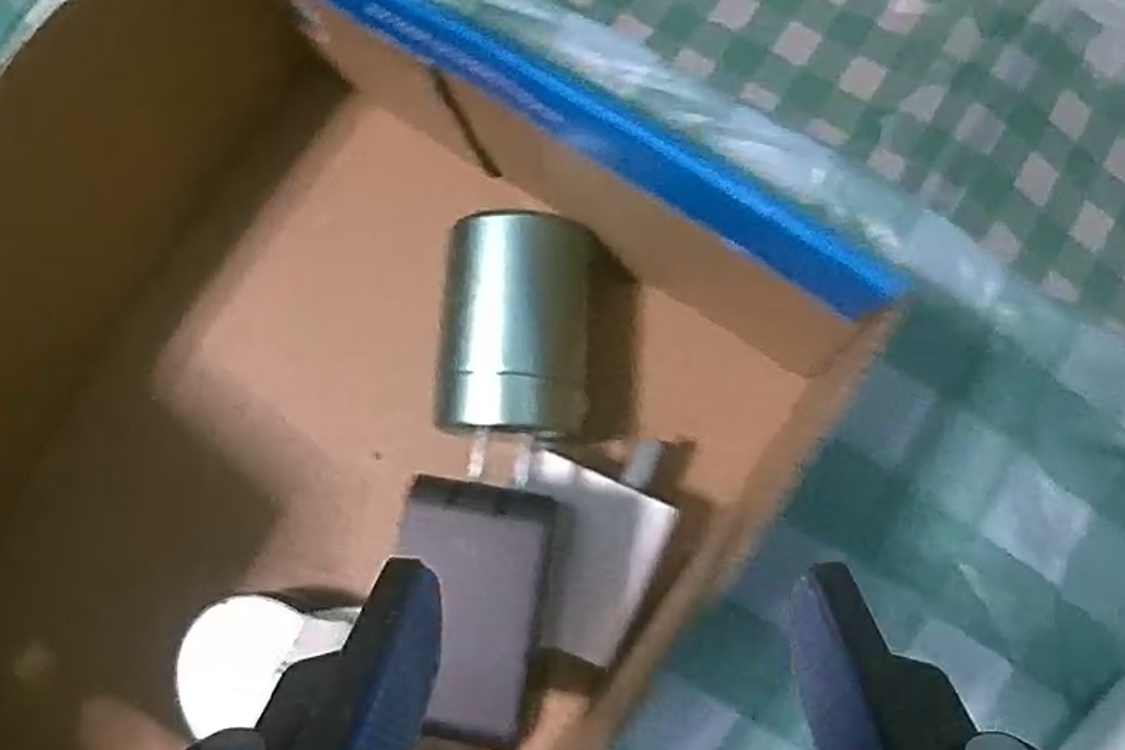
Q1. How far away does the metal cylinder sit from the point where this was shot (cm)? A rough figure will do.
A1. around 24cm

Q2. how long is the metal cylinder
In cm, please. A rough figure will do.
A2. around 6cm

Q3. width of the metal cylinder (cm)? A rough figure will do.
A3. around 4cm

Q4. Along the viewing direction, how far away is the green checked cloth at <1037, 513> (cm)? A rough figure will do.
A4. around 26cm

